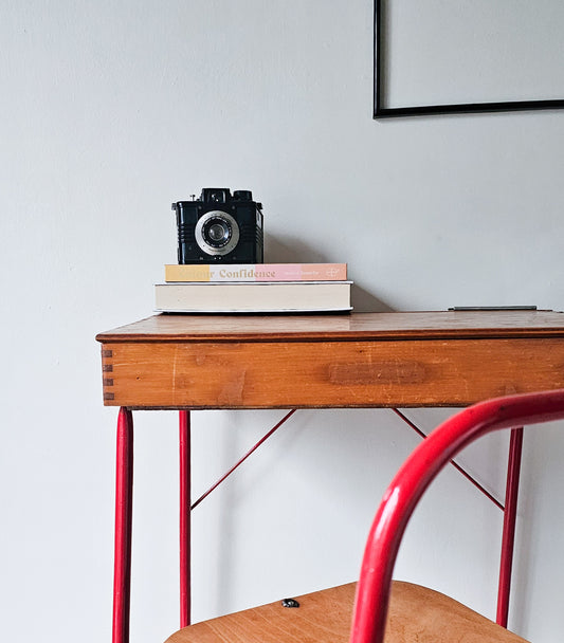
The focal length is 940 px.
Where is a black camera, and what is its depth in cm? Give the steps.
Pixel: (219, 227)
Edge pixels: (178, 227), (261, 227)
Apparent size = 261 - 178 = 83 px
Actual size ~ 10.4 cm
Depth = focal length * actual size / apparent size = 940 * 10.4 / 83 = 117.8 cm
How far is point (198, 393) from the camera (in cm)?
93.1
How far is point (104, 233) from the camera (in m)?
1.338
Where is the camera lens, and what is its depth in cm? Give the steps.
Pixel: (217, 233)
Edge pixels: (203, 215), (231, 251)
Apparent size = sqrt((231 - 203)**2 + (251 - 215)**2) = 46 px
Actual size ~ 5.6 cm
Depth = focal length * actual size / apparent size = 940 * 5.6 / 46 = 114.4 cm
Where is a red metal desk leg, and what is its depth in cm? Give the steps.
Pixel: (185, 516)
Edge pixels: (185, 410), (185, 626)
Apparent size = 626 - 410 = 216 px
Actual size ~ 30.7 cm
Depth = focal length * actual size / apparent size = 940 * 30.7 / 216 = 133.6 cm
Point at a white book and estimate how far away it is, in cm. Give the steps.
Pixel: (254, 296)
Edge pixels: (155, 296), (349, 296)
Apparent size = 349 - 155 = 194 px
Actual size ~ 22.9 cm
Depth = focal length * actual size / apparent size = 940 * 22.9 / 194 = 111.0 cm
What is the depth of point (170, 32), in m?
1.308
